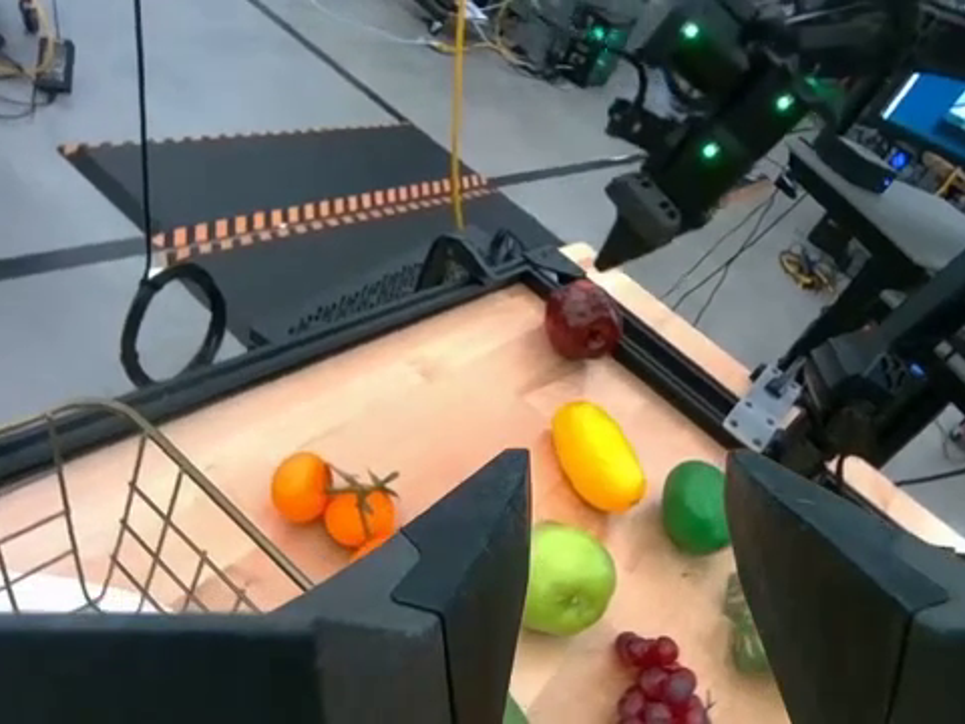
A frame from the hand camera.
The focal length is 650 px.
The apple @ x=569, y=566 is the target; the vertical direction the dark-red fruit @ x=584, y=318 needs to travel in the image is down.
Given the location of the apple @ x=569, y=566, the move that brings the basket @ x=113, y=535 there in camera terms is 26 cm to the right, 3 cm down and 5 cm forward.
toward the basket @ x=113, y=535, the camera-relative depth direction for the dark-red fruit @ x=584, y=318: closer
Horizontal move in the image needed to bring the basket @ x=113, y=535 to the dark-red fruit @ x=584, y=318: right.
